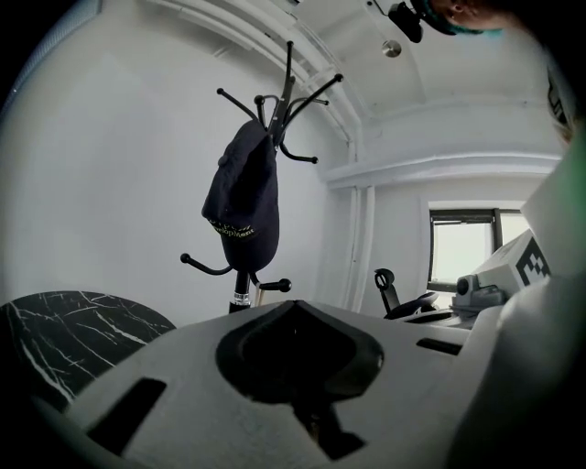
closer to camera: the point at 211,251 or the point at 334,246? the point at 211,251
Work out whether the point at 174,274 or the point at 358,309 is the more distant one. the point at 358,309
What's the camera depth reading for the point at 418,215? approx. 1.182 m
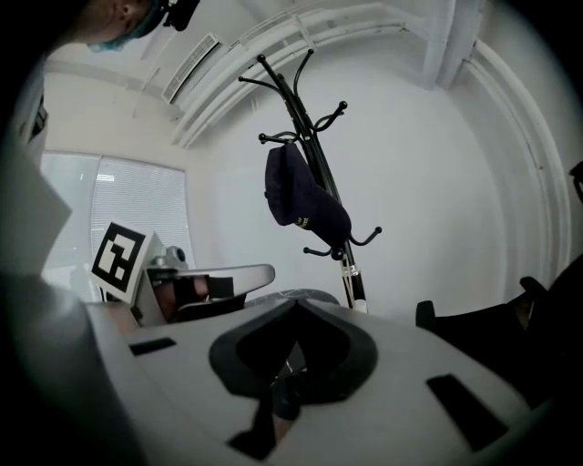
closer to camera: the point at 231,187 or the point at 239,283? the point at 239,283
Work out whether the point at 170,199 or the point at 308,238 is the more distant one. the point at 170,199
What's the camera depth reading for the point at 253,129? approx. 1.250 m
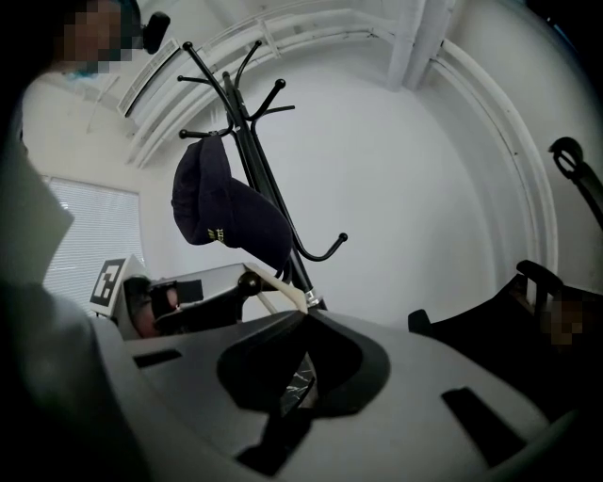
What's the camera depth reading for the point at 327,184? approx. 0.589 m
